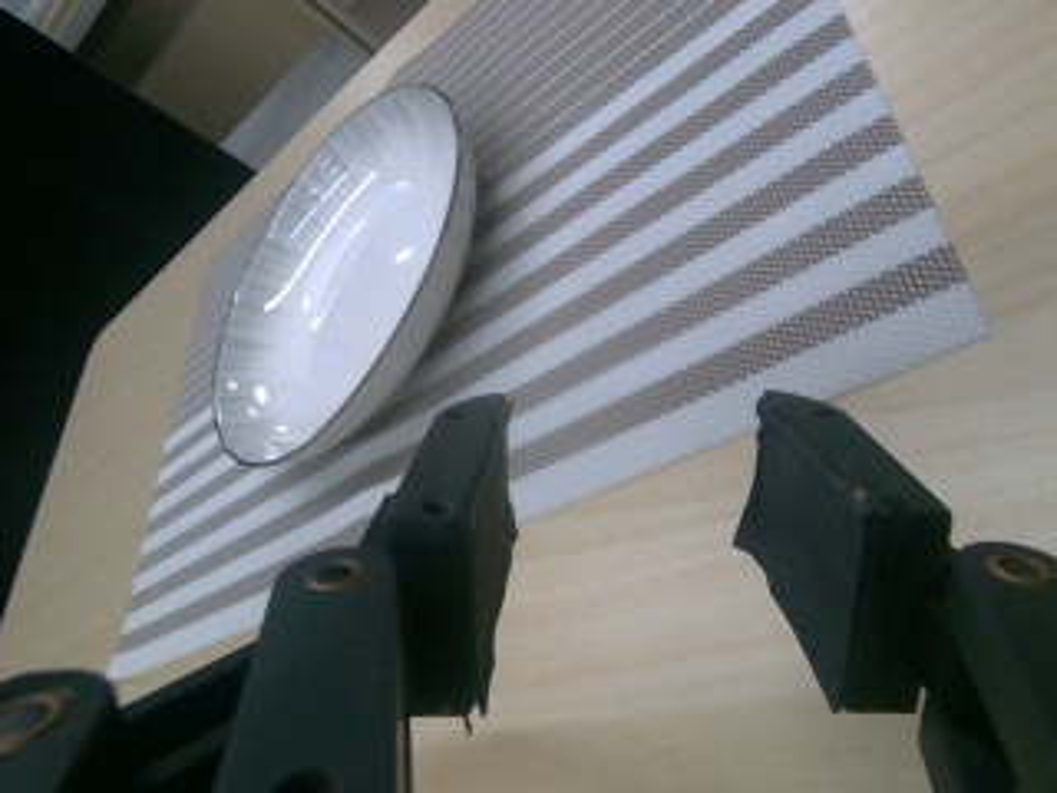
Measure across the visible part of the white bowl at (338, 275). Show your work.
True size ≈ 18.0 cm
Edges: (243, 464), (450, 103)
Size in the image = √((450 - 243)² + (464 - 103)²) = 416 px
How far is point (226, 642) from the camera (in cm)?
32.9
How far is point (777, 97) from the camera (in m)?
0.220
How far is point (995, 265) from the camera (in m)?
0.161
